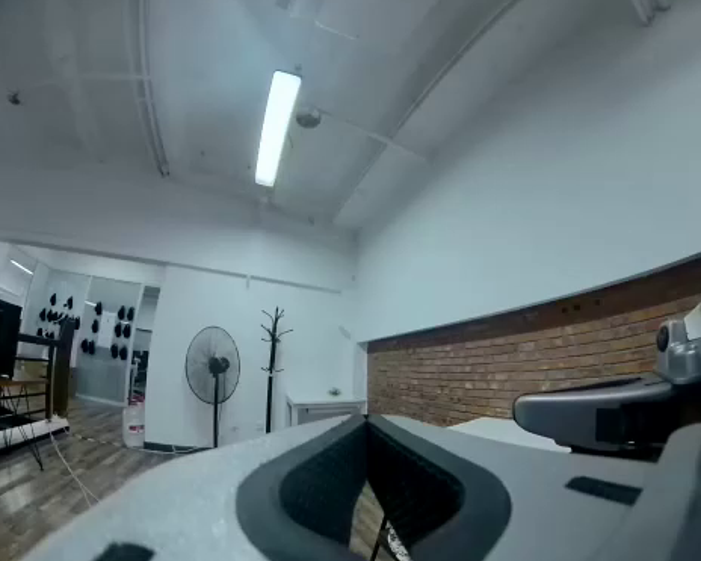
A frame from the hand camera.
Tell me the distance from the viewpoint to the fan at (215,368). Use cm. Somewhere near 203.0 cm.
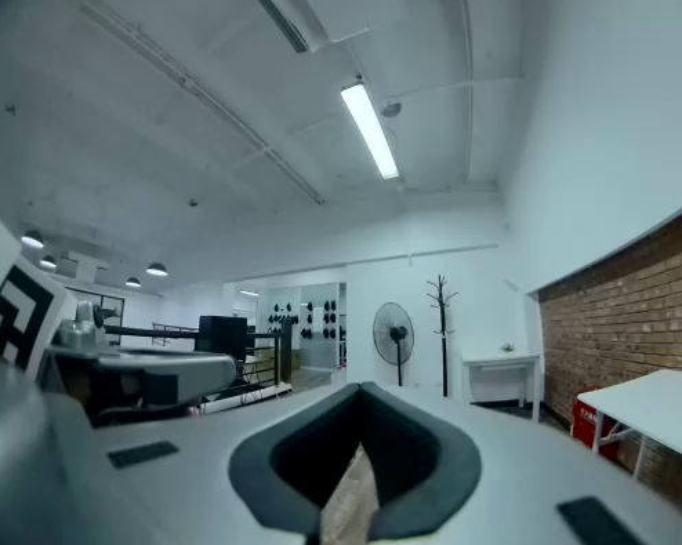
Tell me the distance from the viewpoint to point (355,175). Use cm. Somewhere near 311.9 cm.
